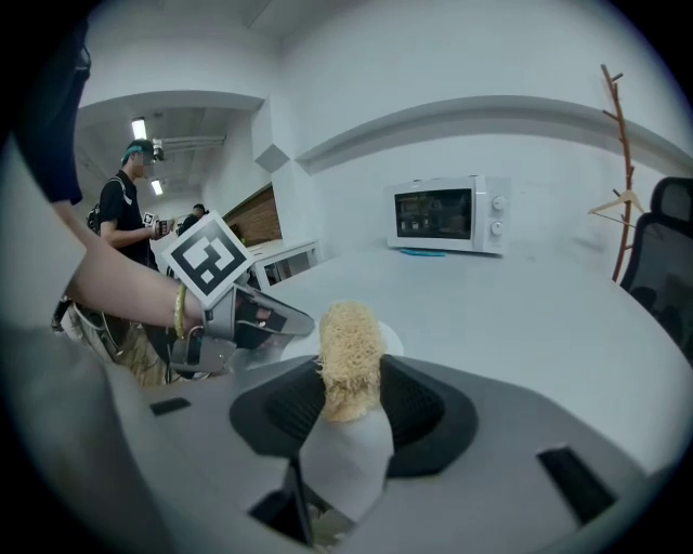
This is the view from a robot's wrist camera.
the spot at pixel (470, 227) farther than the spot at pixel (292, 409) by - 37.9 cm
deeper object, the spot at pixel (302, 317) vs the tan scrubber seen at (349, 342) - The spot at pixel (302, 317)
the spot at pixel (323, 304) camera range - 33.5 cm
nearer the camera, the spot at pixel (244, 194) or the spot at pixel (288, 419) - The spot at pixel (288, 419)
